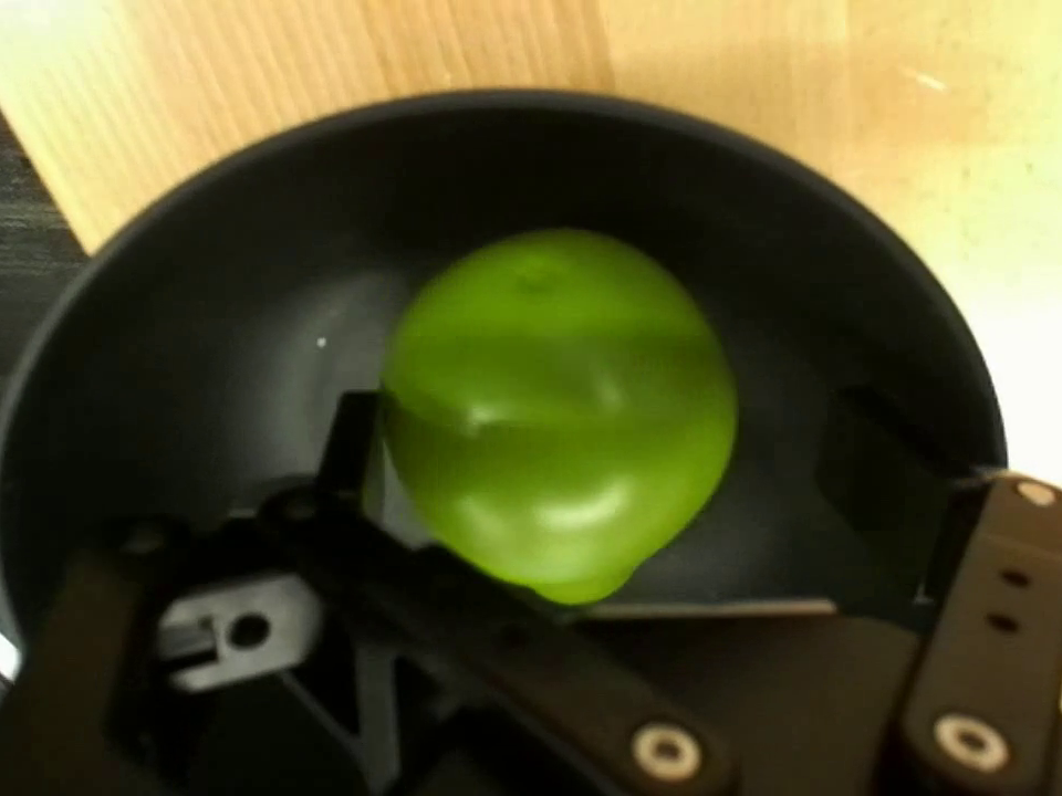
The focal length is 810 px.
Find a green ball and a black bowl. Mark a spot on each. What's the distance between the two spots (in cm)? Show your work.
Green ball: at (564, 407), depth ≈ 14.2 cm
Black bowl: at (220, 324), depth ≈ 16.6 cm
Difference across the image ≈ 7.0 cm
Depth difference = 16.6 - 14.2 = 2.4 cm
Total distance = √(difference across the image² + depth difference²) = √(7.0² + 2.4²) = 7.4 cm
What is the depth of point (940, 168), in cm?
16.4
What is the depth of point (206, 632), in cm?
10.6
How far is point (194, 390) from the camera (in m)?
0.172
